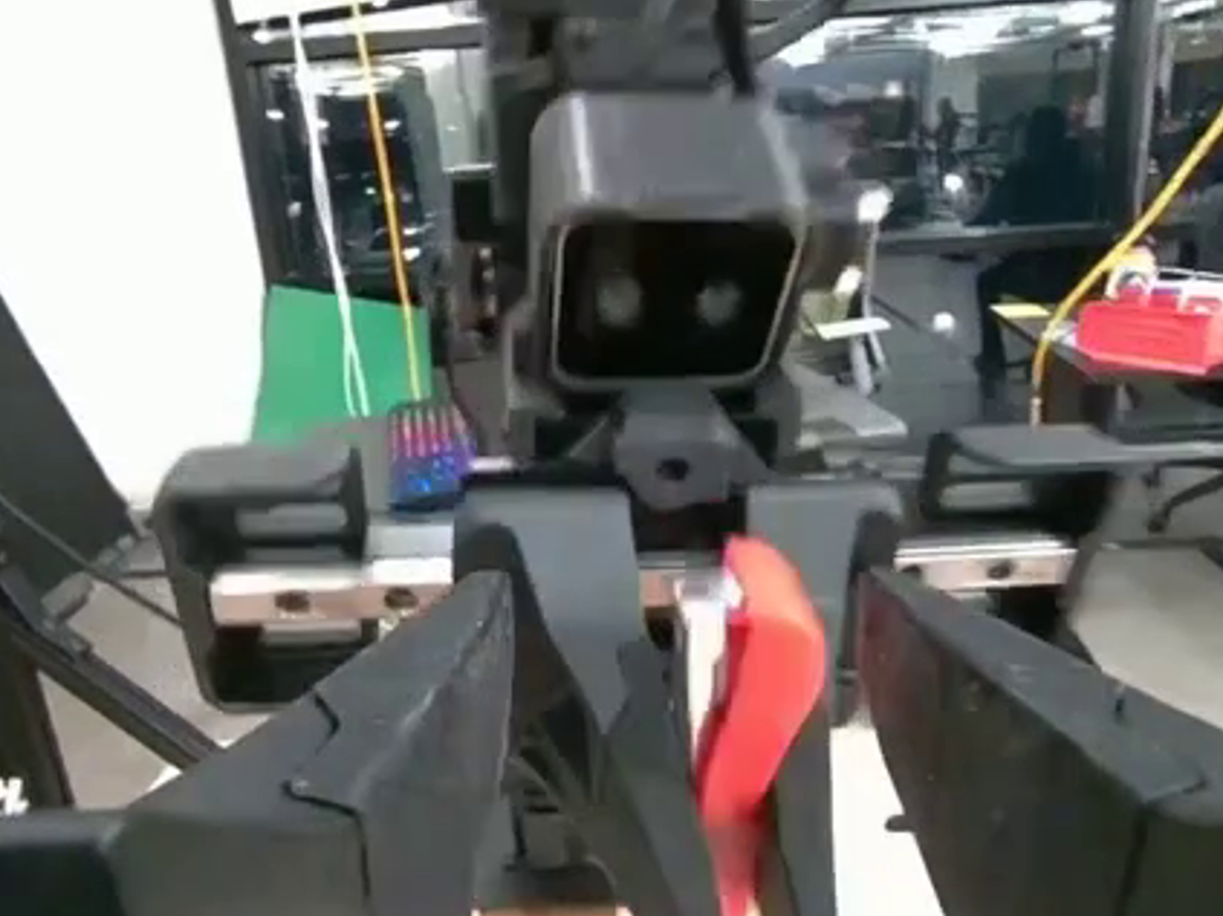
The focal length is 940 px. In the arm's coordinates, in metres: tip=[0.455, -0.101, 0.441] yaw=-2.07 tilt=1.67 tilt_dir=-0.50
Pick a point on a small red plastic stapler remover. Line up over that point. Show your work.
Small red plastic stapler remover: at (776, 657)
Going straight down, the gripper lands at: (707, 893)
Error right in the picture: about 0.011 m
Error up in the picture: about 0.012 m
Picture right, in the arm's axes = (cos(yaw), sin(yaw)) = (cos(-2.07), sin(-2.07)) = (-0.479, -0.878)
Picture up, in the arm's axes = (-sin(yaw), cos(yaw)) = (0.878, -0.479)
Move = error right * picture right + error up * picture up = 0.011 * (-0.479, -0.878) + 0.012 * (0.878, -0.479) = (0.005, -0.015) m
New position = tip + move = (0.455, -0.101) + (0.005, -0.015) = (0.460, -0.116) m
Length of the move = sqrt(0.005^2 + (-0.015)^2) = 0.016 m
Lined up already (within 0.02 m)? 0.016 < 0.02, so yes
